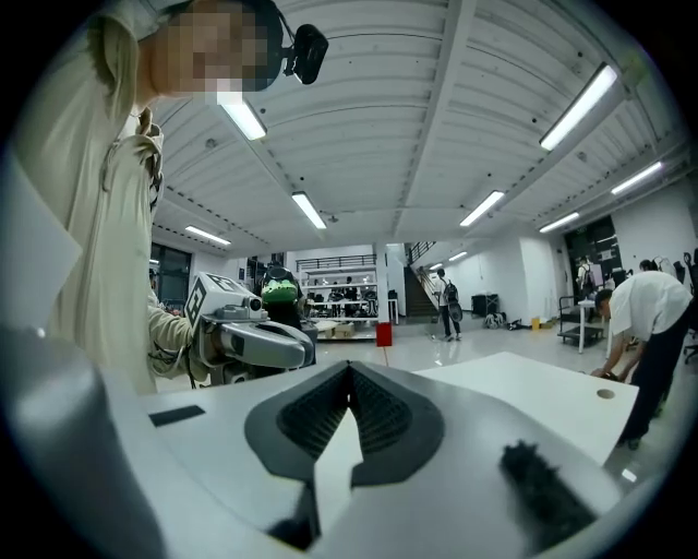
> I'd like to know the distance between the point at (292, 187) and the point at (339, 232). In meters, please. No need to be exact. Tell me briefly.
Around 1.8 m.
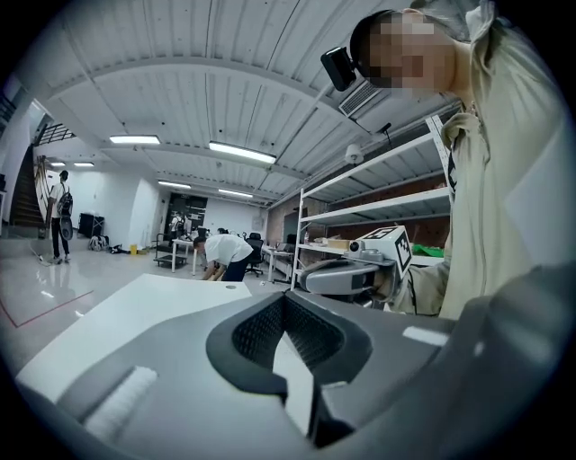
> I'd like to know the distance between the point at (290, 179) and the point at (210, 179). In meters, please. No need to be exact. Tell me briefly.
Around 2.8 m.
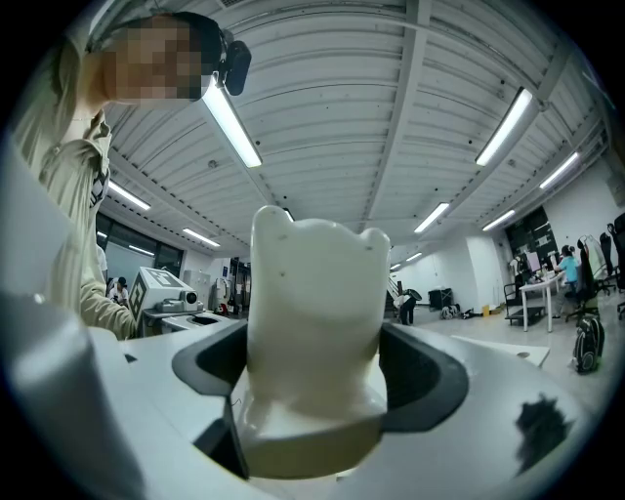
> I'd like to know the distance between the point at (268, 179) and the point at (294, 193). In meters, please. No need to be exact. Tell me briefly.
Around 0.6 m.
